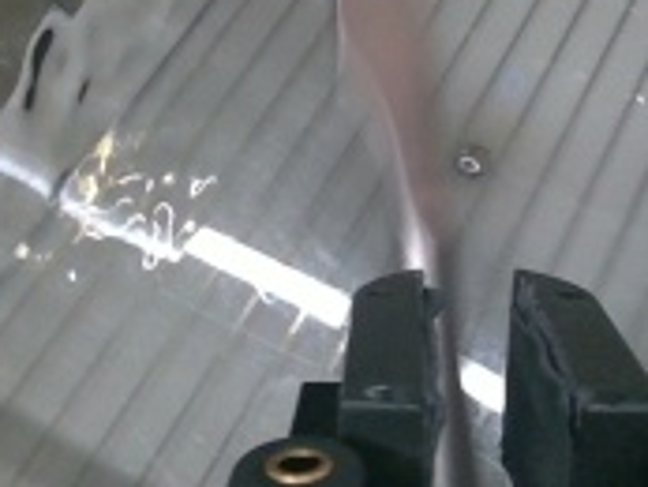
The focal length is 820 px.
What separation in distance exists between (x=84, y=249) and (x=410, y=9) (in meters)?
0.093

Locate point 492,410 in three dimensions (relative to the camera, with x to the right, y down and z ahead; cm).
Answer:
(3.3, 3.3, 15.7)

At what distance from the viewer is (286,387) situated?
16.0 centimetres

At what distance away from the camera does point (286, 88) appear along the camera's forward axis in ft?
0.616

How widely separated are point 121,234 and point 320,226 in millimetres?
41

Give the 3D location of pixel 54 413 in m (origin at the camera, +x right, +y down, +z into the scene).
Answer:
(-0.051, 0.033, 0.159)

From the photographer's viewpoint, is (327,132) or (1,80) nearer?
(1,80)

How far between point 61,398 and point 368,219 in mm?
71

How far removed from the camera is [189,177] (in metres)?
0.179

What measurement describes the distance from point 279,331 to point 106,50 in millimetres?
67

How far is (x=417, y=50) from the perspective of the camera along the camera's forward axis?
19.1 centimetres

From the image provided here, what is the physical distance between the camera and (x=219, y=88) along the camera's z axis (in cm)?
18.8

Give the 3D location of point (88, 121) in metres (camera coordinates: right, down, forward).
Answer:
(-0.049, -0.025, 0.176)

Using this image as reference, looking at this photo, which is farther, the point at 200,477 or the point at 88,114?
the point at 88,114

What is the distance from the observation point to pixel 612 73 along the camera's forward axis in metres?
0.187

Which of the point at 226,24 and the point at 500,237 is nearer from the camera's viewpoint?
the point at 500,237

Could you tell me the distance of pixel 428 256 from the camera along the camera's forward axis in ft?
0.558

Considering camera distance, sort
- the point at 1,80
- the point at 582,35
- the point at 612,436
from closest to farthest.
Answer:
the point at 612,436 → the point at 1,80 → the point at 582,35

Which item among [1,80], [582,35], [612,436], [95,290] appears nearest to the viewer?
[612,436]

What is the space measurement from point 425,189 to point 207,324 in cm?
5.4

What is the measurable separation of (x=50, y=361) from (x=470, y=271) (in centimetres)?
8.6

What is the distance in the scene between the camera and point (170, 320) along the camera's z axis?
0.544 ft

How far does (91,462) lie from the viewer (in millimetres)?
155
